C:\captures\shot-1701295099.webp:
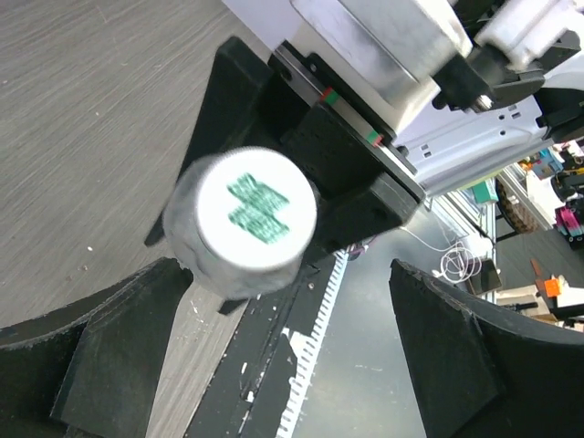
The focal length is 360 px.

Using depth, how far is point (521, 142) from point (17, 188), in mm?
Estimated: 555 millimetres.
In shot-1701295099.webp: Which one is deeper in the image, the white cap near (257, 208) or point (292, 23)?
I think point (292, 23).
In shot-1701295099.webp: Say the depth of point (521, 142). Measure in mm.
Roughly 419 millimetres from the viewpoint.
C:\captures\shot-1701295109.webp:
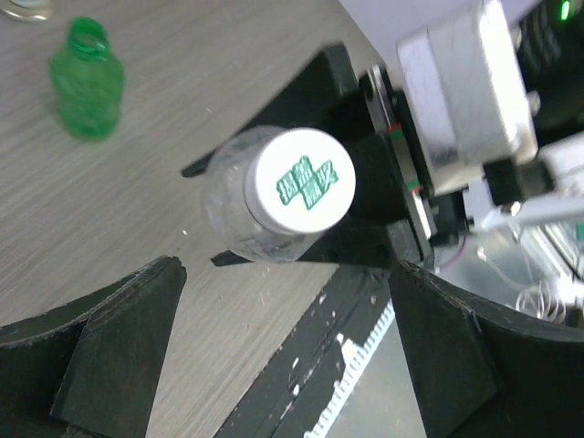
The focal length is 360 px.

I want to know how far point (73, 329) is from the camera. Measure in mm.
The depth is 75 millimetres.
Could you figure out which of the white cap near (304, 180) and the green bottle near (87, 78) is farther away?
That's the green bottle.
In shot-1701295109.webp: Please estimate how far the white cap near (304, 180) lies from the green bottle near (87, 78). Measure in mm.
289 millimetres
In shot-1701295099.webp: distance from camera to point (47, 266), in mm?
Roughly 349 millimetres from the viewpoint.
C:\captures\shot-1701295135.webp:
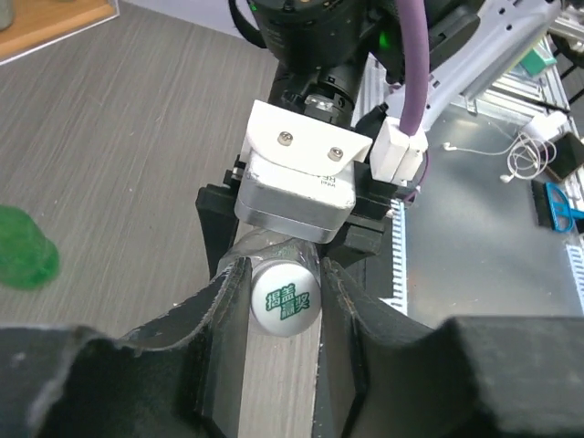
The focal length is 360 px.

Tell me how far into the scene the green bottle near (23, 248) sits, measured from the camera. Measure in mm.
The camera is 338 millimetres from the green bottle near (23, 248).
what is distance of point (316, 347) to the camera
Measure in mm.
Somewhere near 466 millimetres.
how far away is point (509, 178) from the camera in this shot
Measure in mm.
It's roughly 698 millimetres from the lens.
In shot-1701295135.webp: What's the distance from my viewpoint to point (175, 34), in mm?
642 millimetres from the camera.
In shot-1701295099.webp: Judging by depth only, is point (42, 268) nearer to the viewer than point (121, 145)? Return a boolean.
True
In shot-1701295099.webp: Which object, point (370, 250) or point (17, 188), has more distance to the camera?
point (370, 250)
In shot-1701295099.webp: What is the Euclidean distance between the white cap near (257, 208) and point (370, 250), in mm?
The distance is about 594 millimetres.
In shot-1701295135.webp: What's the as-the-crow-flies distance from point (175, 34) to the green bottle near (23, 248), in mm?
Best guess: 476 millimetres.
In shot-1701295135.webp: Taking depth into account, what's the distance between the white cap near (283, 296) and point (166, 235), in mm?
Estimated: 377 millimetres.
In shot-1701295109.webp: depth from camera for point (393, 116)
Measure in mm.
Roughly 159 millimetres.
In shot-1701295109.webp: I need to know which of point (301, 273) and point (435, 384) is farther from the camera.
Point (301, 273), by depth.
